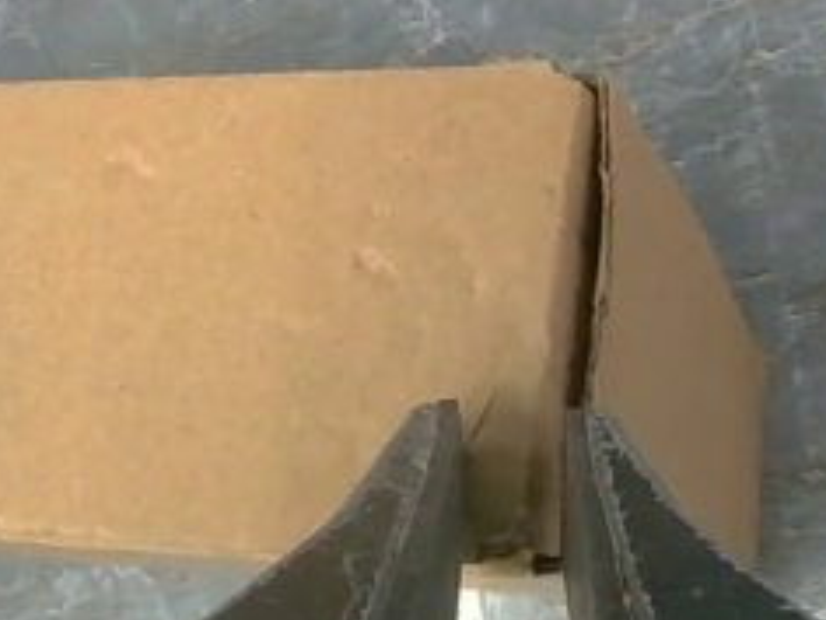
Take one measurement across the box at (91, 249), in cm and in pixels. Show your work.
True size ≈ 6.2 cm
Edges: (91, 85), (91, 551)
Size in pixels = 551 - 85 = 466 px
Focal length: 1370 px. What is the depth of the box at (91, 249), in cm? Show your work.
Distance = focal length · true size / size in pixels = 1370 · 6.2 / 466 = 18.2 cm
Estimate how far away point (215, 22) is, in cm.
39.5
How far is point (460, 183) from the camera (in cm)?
16.4
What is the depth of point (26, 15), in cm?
41.4
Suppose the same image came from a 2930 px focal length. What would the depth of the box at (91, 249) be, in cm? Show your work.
Distance = focal length · true size / size in pixels = 2930 · 6.2 / 466 = 39.0 cm
